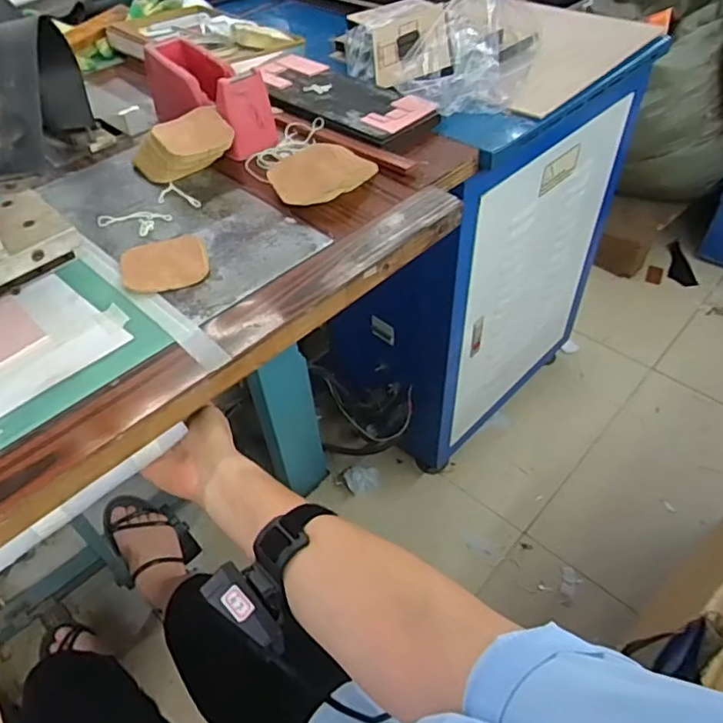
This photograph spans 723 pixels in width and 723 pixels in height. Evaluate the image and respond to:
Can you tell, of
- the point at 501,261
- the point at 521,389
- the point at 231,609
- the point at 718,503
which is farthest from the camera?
the point at 521,389

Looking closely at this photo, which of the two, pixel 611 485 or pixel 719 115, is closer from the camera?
pixel 611 485

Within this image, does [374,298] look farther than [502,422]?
No

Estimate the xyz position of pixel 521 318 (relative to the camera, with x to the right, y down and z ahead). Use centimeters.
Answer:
(32.7, -8.9, 121.3)

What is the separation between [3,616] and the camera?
105.7 centimetres

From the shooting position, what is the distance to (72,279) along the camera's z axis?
0.587 meters

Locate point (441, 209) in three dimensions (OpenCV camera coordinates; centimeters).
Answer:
(8.8, -16.6, 65.1)

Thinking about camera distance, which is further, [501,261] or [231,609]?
[501,261]

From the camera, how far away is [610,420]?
151.6cm

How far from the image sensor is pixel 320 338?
121.7 cm

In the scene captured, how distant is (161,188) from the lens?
2.294ft

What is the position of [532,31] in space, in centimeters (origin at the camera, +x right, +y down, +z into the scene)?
(21.9, -42.3, 76.1)

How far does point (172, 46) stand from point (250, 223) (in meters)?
0.320

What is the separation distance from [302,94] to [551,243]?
52.4 centimetres

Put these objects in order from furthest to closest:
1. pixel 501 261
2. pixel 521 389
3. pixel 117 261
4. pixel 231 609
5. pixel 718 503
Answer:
pixel 521 389
pixel 718 503
pixel 501 261
pixel 117 261
pixel 231 609

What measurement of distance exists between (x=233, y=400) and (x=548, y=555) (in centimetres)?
70.4

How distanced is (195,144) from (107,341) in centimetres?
28.0

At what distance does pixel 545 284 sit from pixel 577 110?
1.455 feet

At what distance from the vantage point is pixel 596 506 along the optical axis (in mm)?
1352

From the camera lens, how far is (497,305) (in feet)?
3.513

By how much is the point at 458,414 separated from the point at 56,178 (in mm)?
829

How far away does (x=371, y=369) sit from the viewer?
1180mm

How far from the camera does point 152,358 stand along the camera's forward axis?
1.693ft
